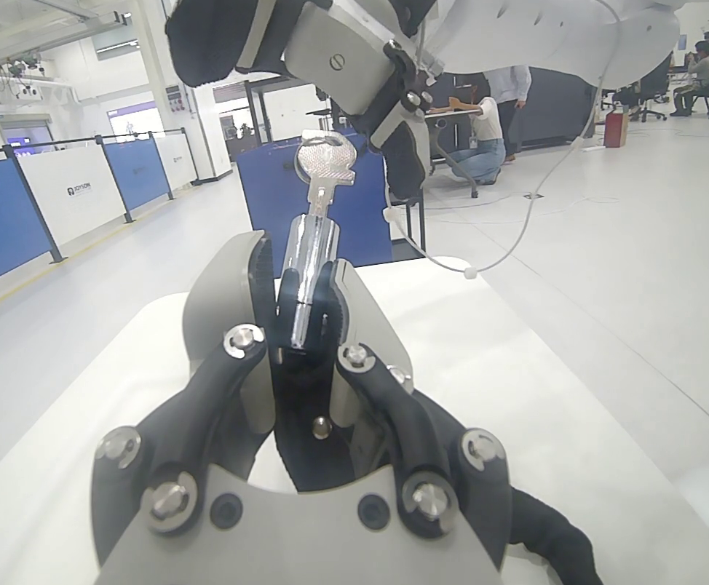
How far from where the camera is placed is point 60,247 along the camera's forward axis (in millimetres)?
2888

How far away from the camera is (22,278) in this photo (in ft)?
8.226

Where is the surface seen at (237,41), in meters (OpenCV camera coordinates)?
(-0.053, -0.117, 0.147)

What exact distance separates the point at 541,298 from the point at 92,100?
687.0 cm

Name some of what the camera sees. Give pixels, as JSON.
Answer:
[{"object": "silver key", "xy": [324, 164]}]

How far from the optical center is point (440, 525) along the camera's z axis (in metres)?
0.062

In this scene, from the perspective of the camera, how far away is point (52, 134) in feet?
15.645

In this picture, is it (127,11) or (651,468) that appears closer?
(651,468)

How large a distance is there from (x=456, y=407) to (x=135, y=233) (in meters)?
3.998

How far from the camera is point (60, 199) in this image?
2.816 m

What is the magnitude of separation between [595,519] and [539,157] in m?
4.686

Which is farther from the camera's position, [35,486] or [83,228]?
[83,228]

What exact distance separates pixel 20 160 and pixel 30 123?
356.2 centimetres

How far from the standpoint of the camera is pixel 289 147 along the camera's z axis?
89.5cm

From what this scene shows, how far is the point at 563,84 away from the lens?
4.241m

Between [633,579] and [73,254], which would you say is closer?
[633,579]

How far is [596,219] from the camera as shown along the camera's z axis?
91.12 inches

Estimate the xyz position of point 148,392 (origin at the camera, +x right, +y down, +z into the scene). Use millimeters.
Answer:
(-224, 110, 354)
